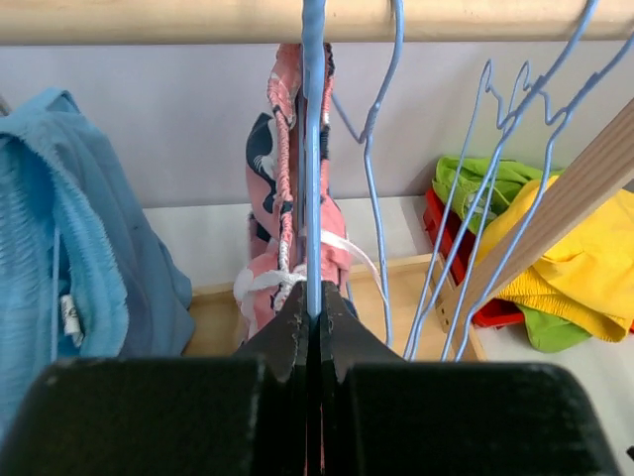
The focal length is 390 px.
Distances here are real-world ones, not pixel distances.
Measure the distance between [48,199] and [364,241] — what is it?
1.886 feet

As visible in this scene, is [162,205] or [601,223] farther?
[162,205]

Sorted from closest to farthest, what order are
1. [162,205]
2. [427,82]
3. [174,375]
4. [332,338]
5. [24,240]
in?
[174,375] → [332,338] → [24,240] → [427,82] → [162,205]

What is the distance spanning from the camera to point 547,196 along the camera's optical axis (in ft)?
1.409

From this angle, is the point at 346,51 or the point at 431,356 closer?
the point at 346,51

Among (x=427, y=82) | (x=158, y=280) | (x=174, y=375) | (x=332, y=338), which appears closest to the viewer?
(x=174, y=375)

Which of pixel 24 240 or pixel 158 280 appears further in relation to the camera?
pixel 158 280

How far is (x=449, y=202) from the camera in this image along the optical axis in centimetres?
74.1

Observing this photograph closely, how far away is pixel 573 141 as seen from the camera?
0.809 meters

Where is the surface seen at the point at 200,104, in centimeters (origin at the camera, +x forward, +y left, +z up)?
(60.0, 18.5, 20.6)

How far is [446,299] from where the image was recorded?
0.684m

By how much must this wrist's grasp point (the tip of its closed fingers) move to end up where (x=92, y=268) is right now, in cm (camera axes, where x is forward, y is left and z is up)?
(16.7, 18.5, -0.8)

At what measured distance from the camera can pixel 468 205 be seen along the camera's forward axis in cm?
71.4

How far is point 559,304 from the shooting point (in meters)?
0.635

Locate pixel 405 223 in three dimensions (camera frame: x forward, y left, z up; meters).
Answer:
(0.829, -0.183, 0.030)

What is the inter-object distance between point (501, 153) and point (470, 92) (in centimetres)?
20.7

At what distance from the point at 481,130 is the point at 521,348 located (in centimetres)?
41.2

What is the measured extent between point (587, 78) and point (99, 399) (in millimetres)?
852

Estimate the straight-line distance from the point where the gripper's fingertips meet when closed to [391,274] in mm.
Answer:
612

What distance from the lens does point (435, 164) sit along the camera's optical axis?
804 millimetres

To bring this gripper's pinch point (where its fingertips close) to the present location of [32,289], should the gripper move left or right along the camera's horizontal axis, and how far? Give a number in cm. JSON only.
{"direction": "left", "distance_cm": 21.0}

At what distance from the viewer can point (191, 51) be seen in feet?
1.728

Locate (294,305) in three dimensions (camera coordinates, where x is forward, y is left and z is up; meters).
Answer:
(0.113, 0.007, -0.020)

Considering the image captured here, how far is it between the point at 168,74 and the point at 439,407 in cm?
61.9

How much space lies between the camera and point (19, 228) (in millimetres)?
282

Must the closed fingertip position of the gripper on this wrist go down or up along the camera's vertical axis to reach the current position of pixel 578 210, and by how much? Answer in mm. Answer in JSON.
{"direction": "up", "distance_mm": 45}

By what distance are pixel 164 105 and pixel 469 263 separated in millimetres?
563
